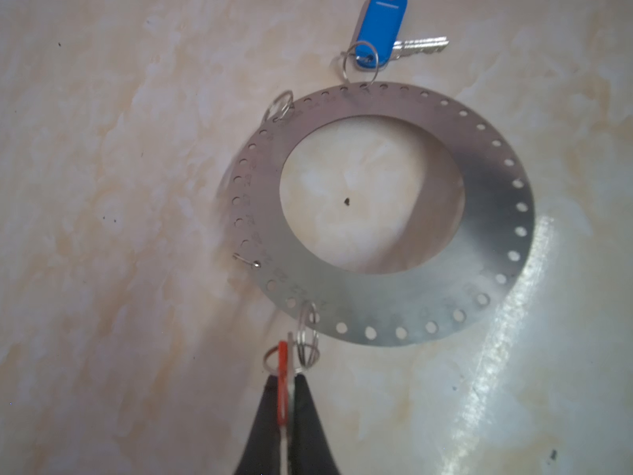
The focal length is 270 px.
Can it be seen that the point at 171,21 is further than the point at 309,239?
Yes

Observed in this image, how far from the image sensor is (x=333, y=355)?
5.71 inches

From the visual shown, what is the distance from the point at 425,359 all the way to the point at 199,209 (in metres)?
0.151

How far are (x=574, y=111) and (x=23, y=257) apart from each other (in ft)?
1.159

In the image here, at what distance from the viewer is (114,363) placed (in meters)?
0.152

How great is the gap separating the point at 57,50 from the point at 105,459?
0.939 ft

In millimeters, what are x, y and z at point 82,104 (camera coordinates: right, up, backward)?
(-179, 96, -183)

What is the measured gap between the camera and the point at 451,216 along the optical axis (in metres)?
0.153

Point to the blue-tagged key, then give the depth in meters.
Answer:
[378, 28], 0.168 meters

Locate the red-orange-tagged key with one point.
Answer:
(281,361)

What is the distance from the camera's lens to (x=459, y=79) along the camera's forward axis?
0.164 meters

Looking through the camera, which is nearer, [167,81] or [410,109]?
[410,109]

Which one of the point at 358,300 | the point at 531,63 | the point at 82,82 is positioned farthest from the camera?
the point at 82,82

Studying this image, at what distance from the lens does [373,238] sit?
153mm

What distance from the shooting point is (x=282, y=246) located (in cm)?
15.0

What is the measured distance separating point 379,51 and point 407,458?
8.15 inches

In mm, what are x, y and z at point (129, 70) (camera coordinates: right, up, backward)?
(-141, 118, -184)

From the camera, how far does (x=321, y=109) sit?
160 millimetres

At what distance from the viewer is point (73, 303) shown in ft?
0.523
